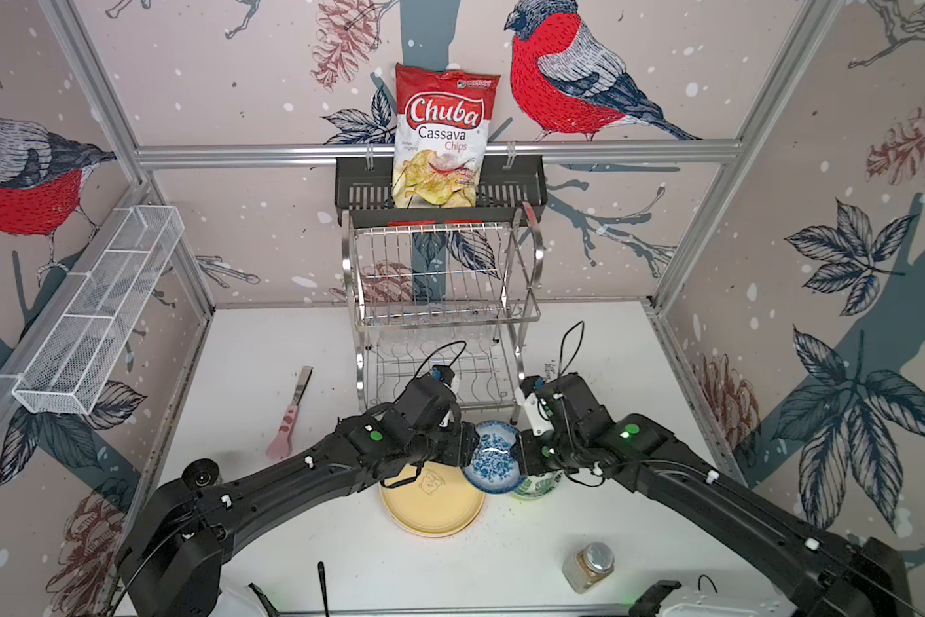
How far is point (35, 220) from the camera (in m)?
0.73
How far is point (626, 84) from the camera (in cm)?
88.4
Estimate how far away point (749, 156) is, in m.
0.94
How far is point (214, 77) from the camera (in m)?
0.87
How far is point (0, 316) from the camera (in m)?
0.70
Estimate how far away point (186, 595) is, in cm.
41.4
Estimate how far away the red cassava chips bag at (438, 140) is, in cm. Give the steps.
Real size: about 16.7 cm
Edges: (393, 135), (484, 145)
Size in pixels = sqrt((484 - 393)^2 + (145 - 135)^2) = 92 px
Focal length: about 480 px
Depth = focal length * real size / size in pixels = 480 * 16.7 / 92 = 87.1 cm
